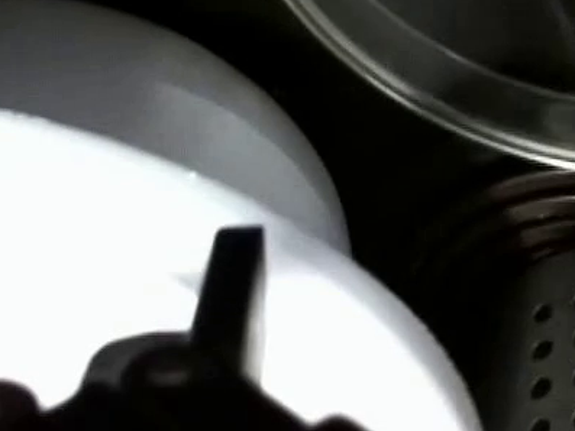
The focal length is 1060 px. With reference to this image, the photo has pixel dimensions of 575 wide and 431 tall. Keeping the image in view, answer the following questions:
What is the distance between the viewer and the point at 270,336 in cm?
26.6

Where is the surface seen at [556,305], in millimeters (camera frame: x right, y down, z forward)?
(91, 30, 357)

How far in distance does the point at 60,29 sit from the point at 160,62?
1.20 inches

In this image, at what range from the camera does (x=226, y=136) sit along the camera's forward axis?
294 mm

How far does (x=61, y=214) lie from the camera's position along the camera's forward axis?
24.3cm

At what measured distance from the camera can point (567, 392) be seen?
328 mm

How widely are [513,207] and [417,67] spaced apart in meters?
0.068

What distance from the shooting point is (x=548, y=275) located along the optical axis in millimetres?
369

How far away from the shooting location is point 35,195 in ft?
0.791

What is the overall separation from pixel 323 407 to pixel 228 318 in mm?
160

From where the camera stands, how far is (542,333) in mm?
351

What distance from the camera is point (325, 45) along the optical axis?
356 mm

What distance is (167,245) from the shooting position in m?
0.244

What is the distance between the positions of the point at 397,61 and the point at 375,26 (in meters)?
0.013

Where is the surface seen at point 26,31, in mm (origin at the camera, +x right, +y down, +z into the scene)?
(-75, -54, 309)

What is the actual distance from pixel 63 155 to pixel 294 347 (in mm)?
75

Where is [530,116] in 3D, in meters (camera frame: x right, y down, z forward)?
(0.081, -0.033, 0.347)

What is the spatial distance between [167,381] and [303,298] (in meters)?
0.139
